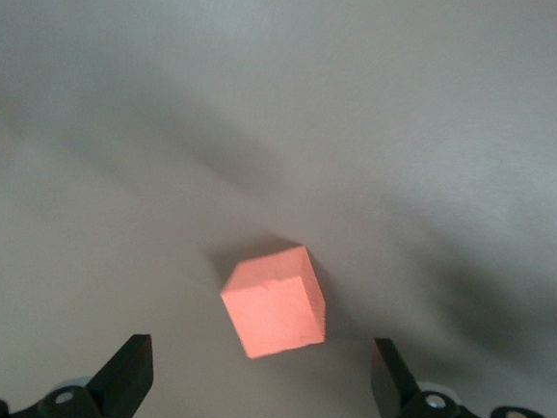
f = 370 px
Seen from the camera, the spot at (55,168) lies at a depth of 33 cm.
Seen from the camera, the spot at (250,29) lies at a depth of 28 cm.
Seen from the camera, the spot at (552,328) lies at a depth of 31 cm.
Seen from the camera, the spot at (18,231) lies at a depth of 35 cm.
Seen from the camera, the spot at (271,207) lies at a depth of 31 cm.
